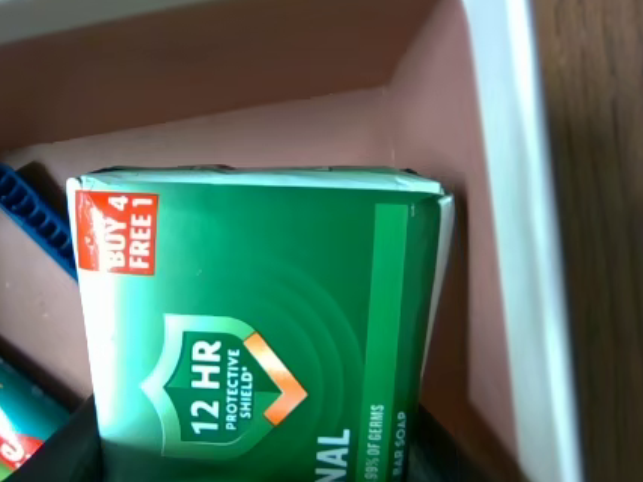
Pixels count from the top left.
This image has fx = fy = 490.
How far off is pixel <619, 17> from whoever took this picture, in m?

Its depth is about 0.139 m.

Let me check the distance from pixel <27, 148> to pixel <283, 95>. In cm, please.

It's about 8.2 cm.

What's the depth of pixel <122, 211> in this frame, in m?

It's 0.061 m away.

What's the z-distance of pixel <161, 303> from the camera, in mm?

About 63 mm from the camera.

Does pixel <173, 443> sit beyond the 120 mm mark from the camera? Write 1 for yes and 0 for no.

0

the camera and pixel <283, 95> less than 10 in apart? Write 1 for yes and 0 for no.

1

